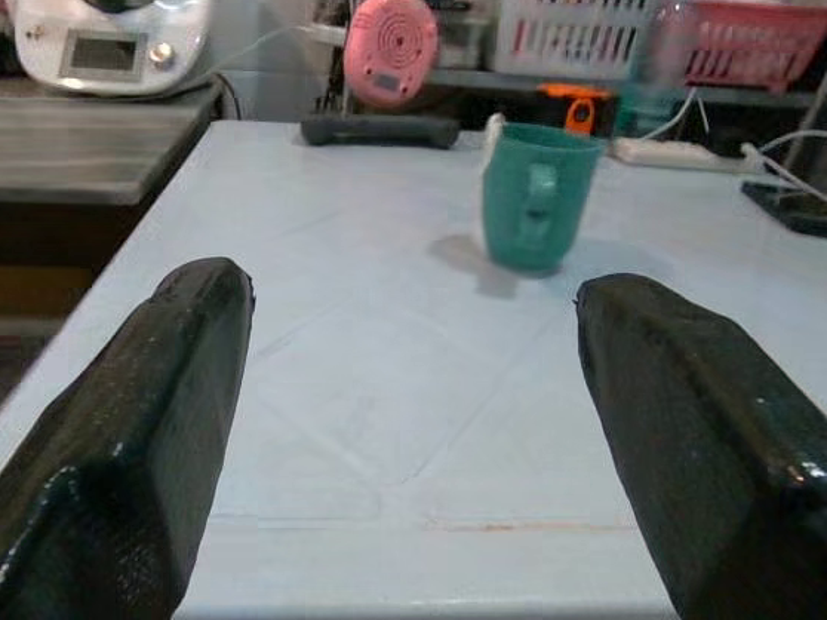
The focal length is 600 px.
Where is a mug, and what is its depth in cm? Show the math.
Position in the image: (534, 195)
Edges: (482, 189), (583, 208)
Size in pixels = sqrt((583 - 482)^2 + (208 - 189)^2) = 103 px
Real size ≈ 6.8 cm
Distance from the camera = focal length * real size / size in pixels = 600 * 6.8 / 103 = 39.6 cm
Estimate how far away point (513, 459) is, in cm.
25.2
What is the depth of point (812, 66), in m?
0.89
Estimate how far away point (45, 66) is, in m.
0.89
